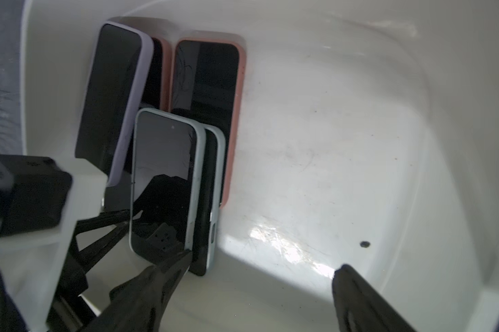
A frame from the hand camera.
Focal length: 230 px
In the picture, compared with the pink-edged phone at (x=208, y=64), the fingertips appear lower.
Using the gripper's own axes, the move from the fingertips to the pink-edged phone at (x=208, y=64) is 3.8cm to the left, 5.8cm up and 15.1cm forward.
